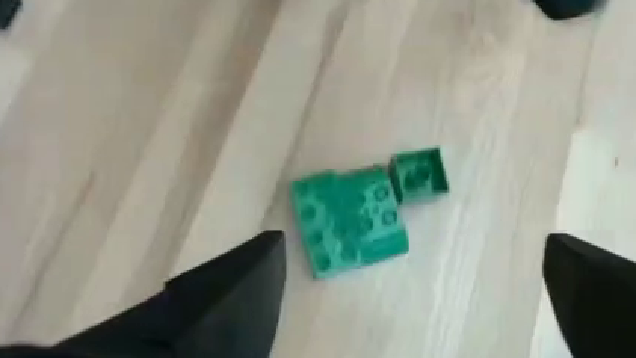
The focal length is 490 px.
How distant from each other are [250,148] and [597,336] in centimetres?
28.1

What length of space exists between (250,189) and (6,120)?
165 mm

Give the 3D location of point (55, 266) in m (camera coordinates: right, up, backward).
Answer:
(-0.161, -0.054, -0.322)

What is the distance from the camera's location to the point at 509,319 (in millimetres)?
315

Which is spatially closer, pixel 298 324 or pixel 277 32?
pixel 298 324

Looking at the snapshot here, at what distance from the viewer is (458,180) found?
13.26 inches

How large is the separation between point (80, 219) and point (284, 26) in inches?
7.48

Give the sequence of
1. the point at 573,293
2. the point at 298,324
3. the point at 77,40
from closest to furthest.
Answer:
the point at 573,293
the point at 298,324
the point at 77,40

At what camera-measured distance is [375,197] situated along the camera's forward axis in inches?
12.31

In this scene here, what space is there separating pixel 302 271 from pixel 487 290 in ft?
0.407

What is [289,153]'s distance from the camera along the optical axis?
0.341 m

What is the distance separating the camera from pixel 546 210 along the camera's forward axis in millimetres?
332

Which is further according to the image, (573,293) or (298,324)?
(298,324)

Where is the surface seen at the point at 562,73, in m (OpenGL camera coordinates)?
(0.190, 0.082, -0.357)

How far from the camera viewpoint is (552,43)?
0.363m

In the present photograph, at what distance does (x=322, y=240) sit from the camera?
304 millimetres

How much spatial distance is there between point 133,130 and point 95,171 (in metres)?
0.035

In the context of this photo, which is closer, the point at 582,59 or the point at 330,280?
the point at 330,280

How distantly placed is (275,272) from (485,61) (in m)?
0.316

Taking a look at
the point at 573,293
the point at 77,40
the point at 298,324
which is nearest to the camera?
the point at 573,293

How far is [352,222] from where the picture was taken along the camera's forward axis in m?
0.309

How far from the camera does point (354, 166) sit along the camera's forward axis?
33.9cm

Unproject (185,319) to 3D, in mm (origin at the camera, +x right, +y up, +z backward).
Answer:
(-17, -18, -66)
